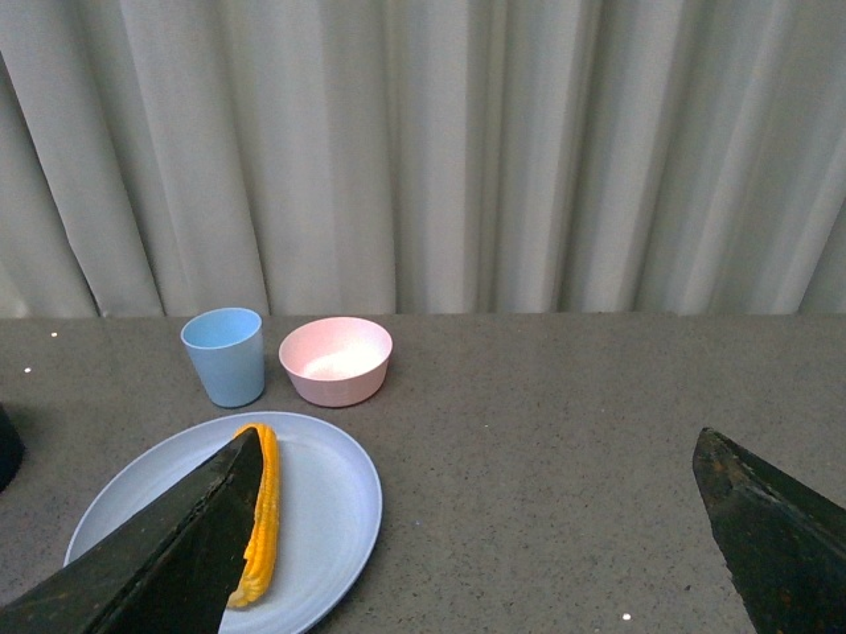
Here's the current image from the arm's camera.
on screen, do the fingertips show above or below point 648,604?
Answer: Above
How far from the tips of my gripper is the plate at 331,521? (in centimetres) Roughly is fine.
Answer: About 34 centimetres
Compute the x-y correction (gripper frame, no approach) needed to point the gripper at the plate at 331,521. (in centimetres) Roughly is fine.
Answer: Left: 8 centimetres / down: 27 centimetres
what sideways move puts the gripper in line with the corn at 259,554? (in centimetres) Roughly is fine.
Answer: Left: 12 centimetres
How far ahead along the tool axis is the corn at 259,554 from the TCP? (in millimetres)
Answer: About 152 millimetres
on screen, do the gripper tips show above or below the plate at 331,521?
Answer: Above
